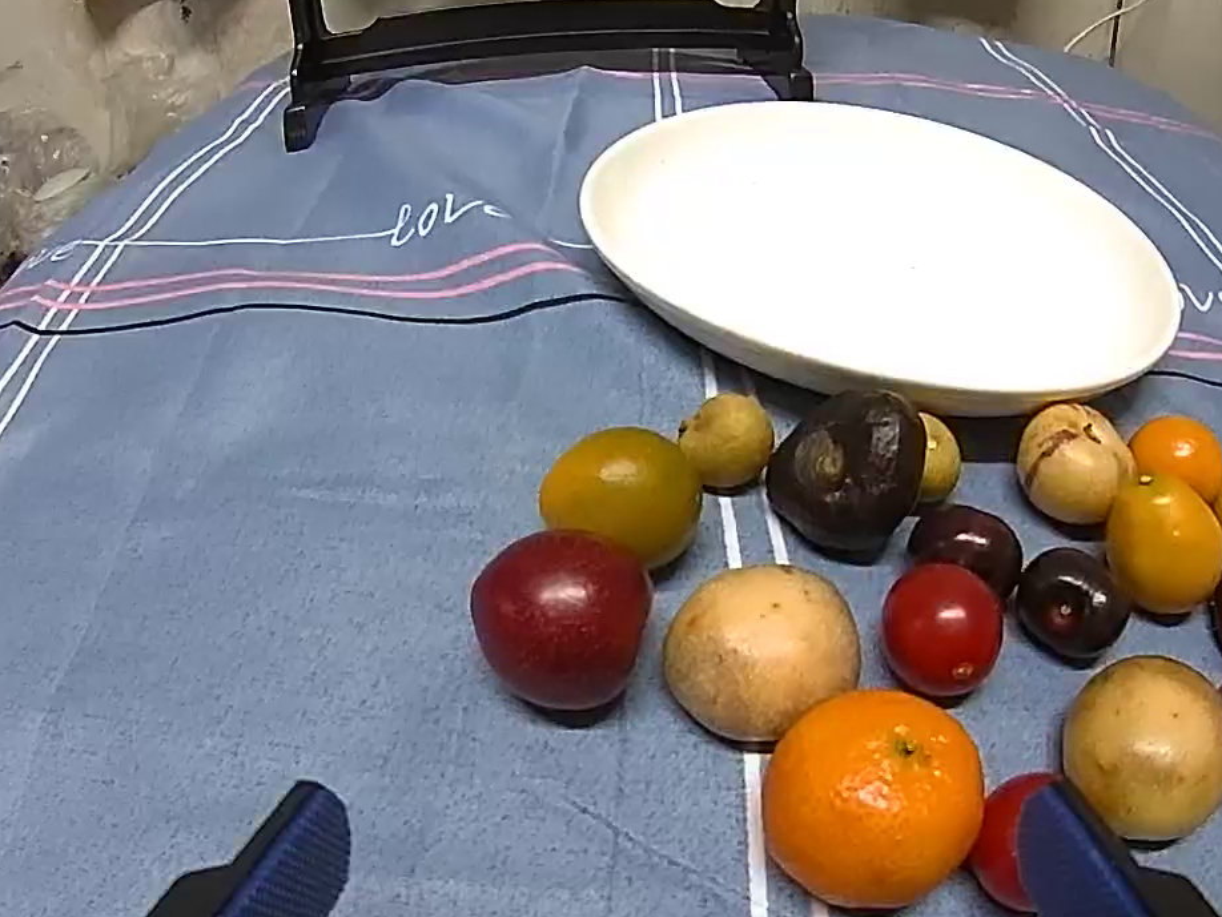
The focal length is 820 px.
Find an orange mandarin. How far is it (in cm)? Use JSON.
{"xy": [875, 800], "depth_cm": 14.3}
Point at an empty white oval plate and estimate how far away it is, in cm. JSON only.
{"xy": [881, 248], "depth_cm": 34.2}
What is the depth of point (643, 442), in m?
0.208
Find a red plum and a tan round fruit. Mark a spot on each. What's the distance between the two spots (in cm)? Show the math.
Red plum: at (562, 620), depth ≈ 17.2 cm
Tan round fruit: at (762, 650), depth ≈ 17.7 cm
Difference in the image plane ≈ 4.3 cm
Depth difference = 17.7 − 17.2 = 0.5 cm
Straight-line distance = √(difference in the image plane² + depth difference²) = √(4.3² + 0.5²) = 4.3 cm
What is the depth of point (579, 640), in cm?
17.3
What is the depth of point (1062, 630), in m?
0.198
